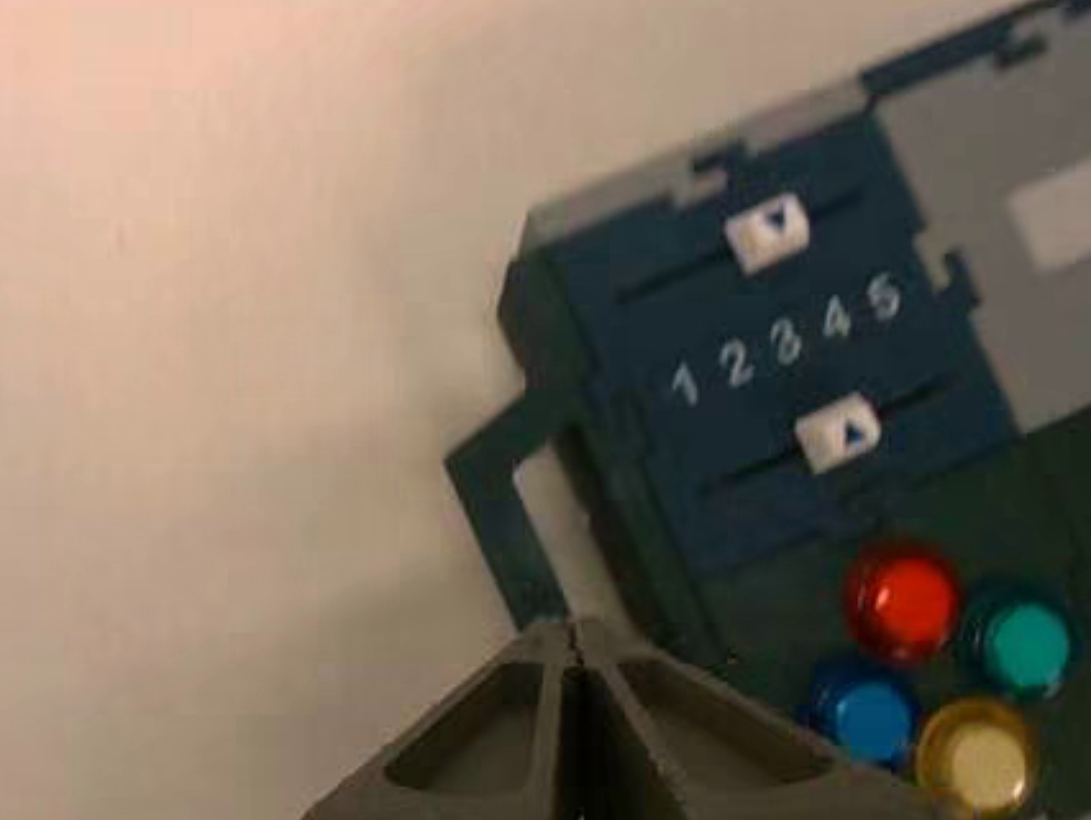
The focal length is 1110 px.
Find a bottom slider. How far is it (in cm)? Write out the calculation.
Position in the image: (836, 429)
Edges: (801, 452), (874, 415)
Size in the image = √((874 - 801)² + (452 - 415)²) = 82 px
True size ≈ 2.0 cm
Depth = focal length · true size / size in the image = 1110 · 2.0 / 82 = 27.1 cm
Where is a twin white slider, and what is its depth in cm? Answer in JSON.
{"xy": [767, 229], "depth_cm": 28.4}
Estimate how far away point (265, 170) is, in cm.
38.1
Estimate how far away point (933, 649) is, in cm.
29.3
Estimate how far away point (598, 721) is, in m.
0.12
